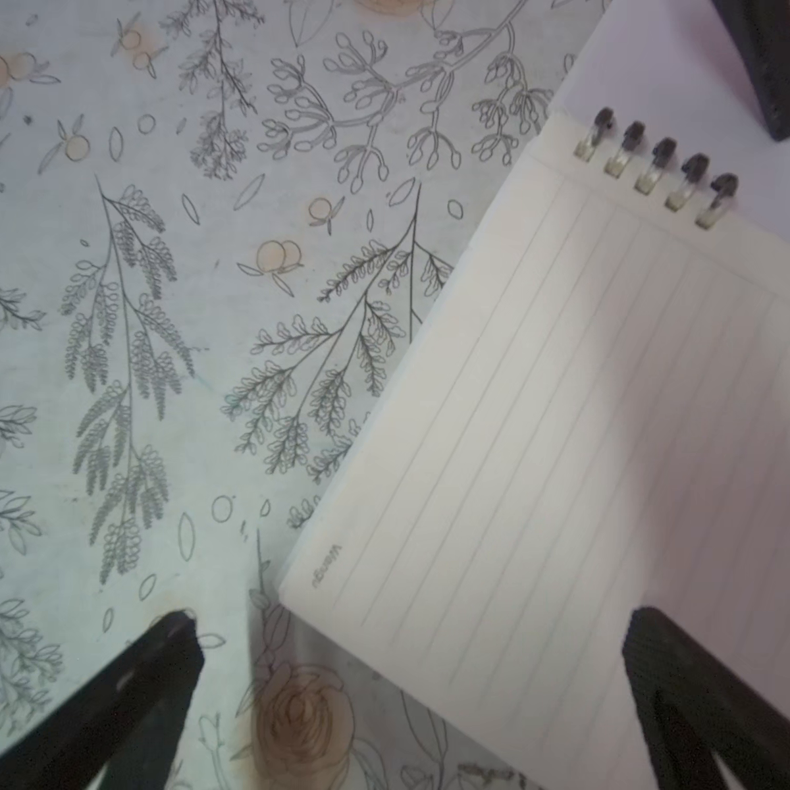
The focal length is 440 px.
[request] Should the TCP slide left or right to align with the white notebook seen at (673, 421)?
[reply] Pretty sure it's right.
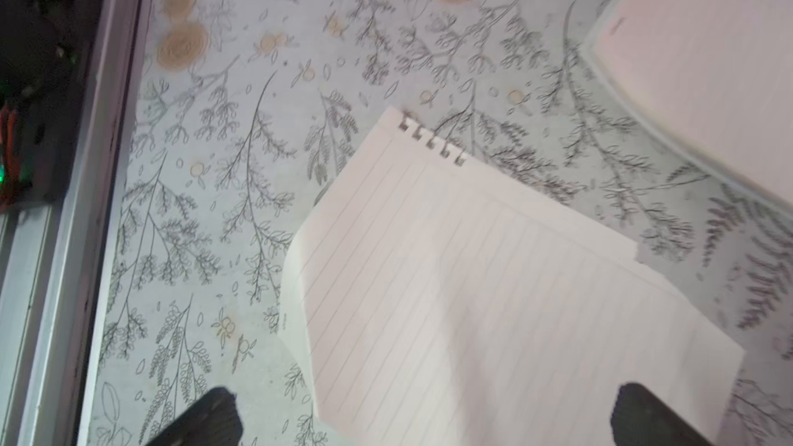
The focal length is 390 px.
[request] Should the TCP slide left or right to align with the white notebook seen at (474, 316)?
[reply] Pretty sure it's right.
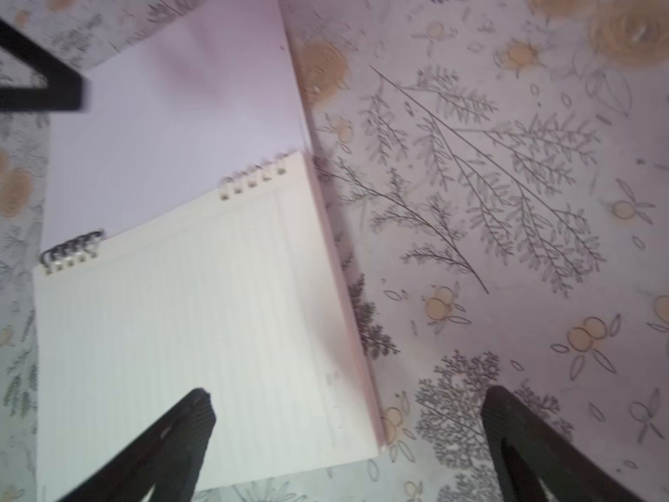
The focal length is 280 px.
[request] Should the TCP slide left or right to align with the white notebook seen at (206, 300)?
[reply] Pretty sure it's left.
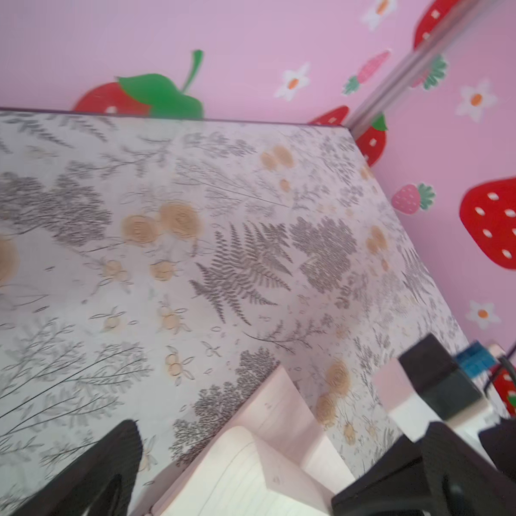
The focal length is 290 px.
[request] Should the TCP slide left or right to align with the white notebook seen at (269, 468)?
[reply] Pretty sure it's left.
